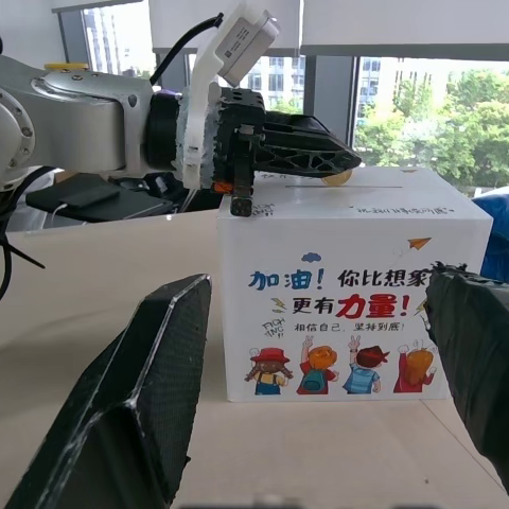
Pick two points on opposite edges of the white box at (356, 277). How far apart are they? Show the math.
Real size ≈ 16.1 cm
Edges: (354, 174), (359, 399)
Apparent size = √((359 - 354)² + (399 - 174)²) = 225 px
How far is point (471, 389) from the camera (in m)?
0.08
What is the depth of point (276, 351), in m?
0.28
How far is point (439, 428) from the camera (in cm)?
27.5
